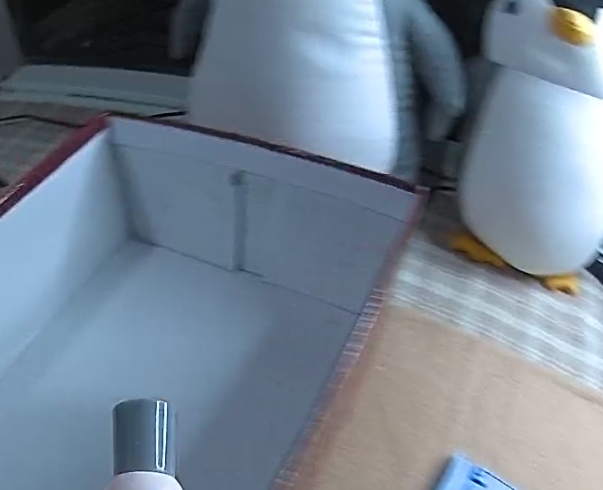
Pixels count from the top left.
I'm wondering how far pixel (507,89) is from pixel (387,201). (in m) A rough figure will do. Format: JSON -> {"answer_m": 0.14}
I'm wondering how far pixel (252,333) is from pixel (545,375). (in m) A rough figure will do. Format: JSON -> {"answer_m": 0.19}
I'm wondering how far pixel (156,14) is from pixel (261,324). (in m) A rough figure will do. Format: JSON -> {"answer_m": 0.61}
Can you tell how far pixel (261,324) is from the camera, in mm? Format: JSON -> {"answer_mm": 331}
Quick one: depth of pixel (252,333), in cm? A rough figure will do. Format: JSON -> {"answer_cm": 32}
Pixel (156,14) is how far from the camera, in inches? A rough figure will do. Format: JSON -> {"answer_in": 30}
